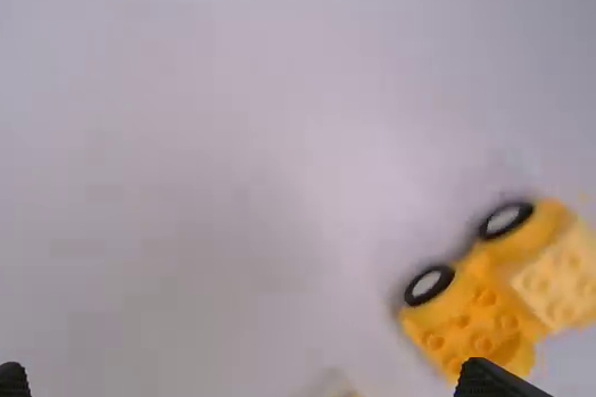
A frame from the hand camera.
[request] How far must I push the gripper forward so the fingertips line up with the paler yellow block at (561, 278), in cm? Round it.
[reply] 9 centimeters along the approach axis.
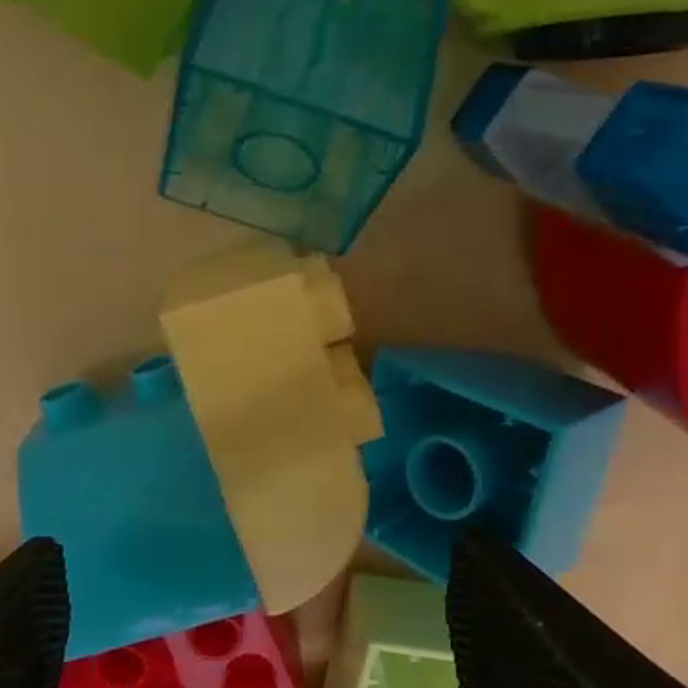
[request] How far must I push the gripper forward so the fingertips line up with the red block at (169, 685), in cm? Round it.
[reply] 1 centimeter along the approach axis.
